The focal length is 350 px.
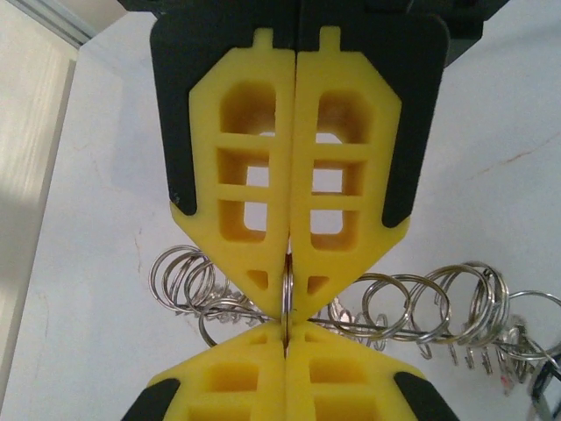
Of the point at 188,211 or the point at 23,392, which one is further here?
the point at 23,392

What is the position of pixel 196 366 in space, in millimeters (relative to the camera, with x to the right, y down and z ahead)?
(-17, 31, 68)

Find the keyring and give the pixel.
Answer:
(421, 307)

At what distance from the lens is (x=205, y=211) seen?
76 mm

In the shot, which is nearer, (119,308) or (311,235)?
(311,235)

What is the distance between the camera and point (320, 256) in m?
0.08

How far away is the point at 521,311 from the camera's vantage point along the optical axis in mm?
195

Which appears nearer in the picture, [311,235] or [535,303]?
[311,235]

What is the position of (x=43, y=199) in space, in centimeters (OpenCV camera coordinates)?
(-38.2, -1.7, 54.8)

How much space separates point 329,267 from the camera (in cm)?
7.9

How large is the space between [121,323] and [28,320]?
0.19 meters

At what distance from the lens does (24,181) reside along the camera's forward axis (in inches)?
21.15

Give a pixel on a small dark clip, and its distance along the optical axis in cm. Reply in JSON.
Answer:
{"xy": [543, 387], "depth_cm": 18.1}

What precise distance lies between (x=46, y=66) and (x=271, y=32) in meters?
0.73

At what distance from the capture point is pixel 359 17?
59 millimetres

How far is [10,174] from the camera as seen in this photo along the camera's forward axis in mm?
522

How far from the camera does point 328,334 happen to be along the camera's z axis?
0.08 m

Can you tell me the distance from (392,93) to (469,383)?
7.90 inches

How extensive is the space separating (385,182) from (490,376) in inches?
7.30
